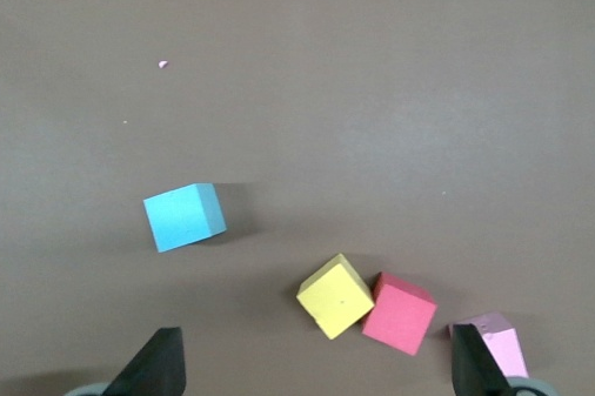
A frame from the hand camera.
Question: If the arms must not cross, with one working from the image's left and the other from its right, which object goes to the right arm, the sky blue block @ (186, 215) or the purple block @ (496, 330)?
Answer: the purple block

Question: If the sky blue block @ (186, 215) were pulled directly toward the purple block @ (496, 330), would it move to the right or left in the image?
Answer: right

